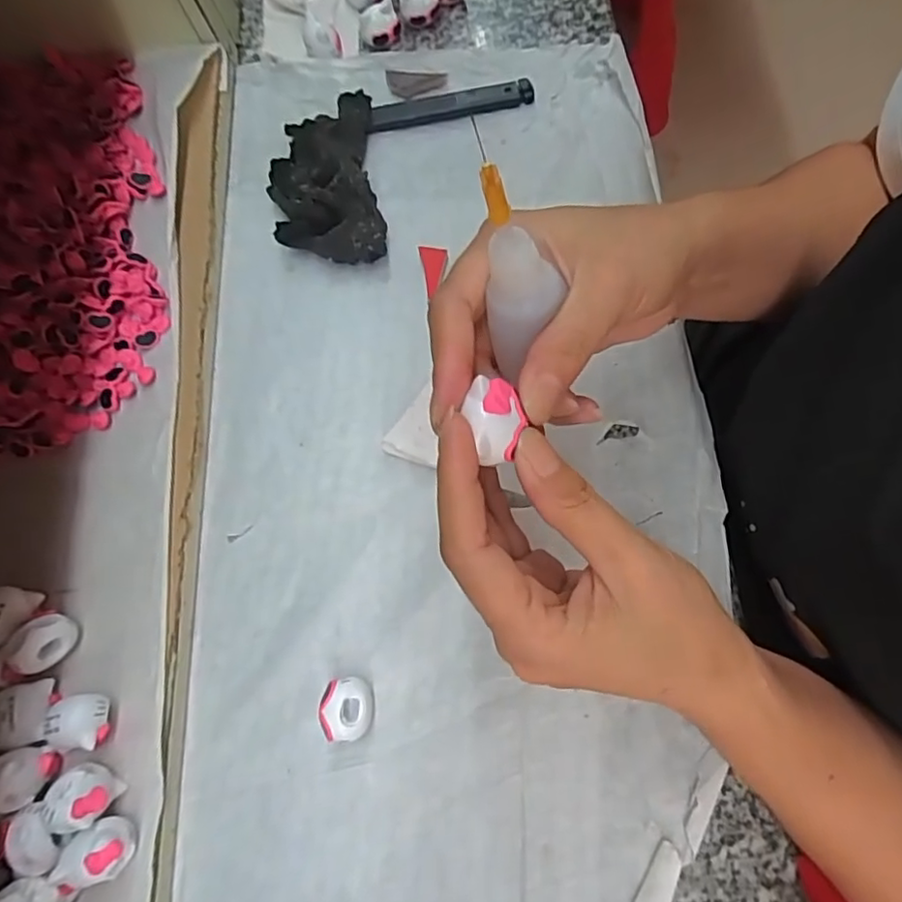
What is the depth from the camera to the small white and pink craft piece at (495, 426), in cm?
17.9
